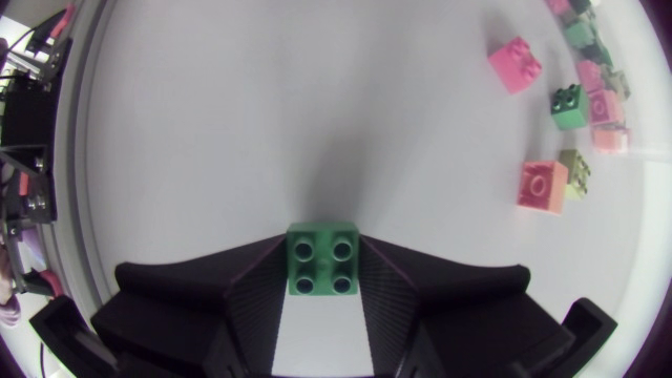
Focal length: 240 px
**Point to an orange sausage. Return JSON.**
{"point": null}

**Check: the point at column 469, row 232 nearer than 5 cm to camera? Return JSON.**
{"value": false}

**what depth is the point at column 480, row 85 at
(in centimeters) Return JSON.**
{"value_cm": 12.4}

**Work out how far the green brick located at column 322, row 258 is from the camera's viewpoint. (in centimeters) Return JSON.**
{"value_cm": 9.5}

